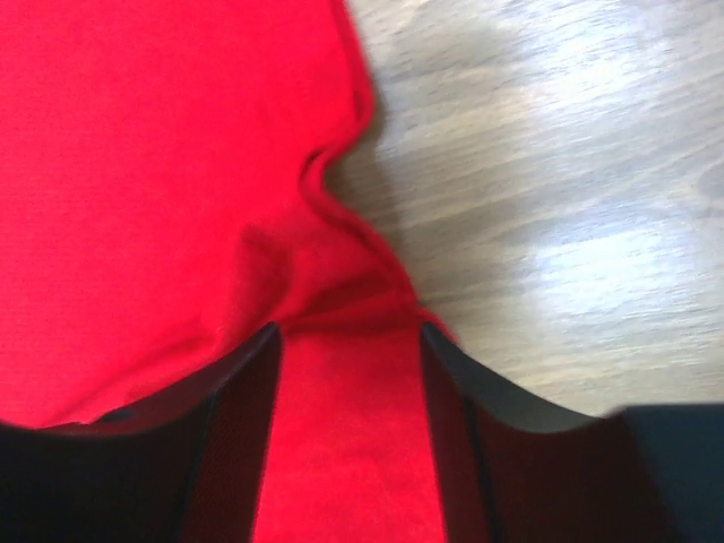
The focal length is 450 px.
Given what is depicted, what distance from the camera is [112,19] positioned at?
14.4 centimetres

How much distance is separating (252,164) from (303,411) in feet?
0.343

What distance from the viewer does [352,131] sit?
0.142 m

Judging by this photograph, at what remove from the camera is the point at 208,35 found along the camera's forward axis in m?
0.142

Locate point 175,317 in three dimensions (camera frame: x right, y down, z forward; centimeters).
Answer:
(-8.0, 1.8, 19.0)

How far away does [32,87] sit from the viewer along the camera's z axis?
15.9cm

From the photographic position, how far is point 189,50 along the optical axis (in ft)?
0.477

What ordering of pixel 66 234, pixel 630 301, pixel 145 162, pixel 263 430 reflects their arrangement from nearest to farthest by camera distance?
pixel 263 430, pixel 630 301, pixel 145 162, pixel 66 234

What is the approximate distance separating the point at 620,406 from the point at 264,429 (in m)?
0.123

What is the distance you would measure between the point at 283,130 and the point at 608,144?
0.102 metres

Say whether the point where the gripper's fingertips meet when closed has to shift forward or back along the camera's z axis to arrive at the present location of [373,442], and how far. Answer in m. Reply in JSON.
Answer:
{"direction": "forward", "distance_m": 0.043}

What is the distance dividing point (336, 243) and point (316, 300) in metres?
0.023

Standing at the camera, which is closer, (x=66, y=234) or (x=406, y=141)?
(x=406, y=141)

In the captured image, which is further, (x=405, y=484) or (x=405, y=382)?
(x=405, y=484)

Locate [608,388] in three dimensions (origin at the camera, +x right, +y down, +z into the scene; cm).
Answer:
(8.5, 4.0, 15.5)

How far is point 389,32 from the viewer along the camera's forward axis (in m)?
0.130

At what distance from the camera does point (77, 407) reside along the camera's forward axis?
0.223 m

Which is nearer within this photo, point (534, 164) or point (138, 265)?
point (534, 164)

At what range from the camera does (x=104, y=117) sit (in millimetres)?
161

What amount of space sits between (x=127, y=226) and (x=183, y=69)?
0.069m

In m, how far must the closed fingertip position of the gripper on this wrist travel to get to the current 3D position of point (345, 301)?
0.019

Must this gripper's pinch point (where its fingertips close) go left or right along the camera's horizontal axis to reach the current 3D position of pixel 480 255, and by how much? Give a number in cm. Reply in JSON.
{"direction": "right", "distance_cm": 4.4}

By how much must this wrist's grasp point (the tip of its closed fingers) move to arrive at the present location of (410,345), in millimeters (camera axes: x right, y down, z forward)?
(22, 7, 18)

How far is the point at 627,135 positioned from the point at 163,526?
5.71 inches

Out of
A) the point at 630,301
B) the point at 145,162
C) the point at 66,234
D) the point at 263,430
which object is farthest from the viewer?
the point at 66,234

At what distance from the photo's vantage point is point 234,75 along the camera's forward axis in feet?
0.486

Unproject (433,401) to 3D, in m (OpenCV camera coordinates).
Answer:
(0.019, 0.034, 0.122)
